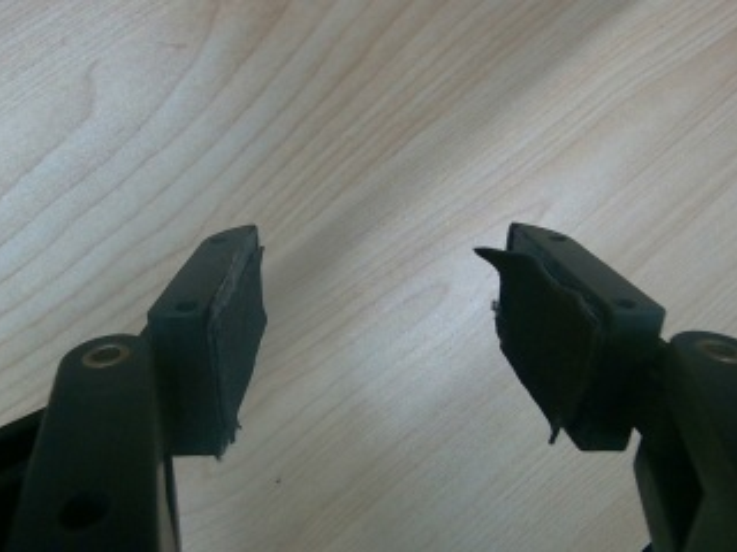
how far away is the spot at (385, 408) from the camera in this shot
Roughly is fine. 176 mm
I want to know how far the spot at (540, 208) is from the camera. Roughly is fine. 186 mm
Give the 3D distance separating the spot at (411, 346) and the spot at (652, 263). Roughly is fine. 99 mm
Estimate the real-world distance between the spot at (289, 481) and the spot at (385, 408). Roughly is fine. 41 mm
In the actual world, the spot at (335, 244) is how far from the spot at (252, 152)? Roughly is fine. 42 mm
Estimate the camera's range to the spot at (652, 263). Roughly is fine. 194 mm
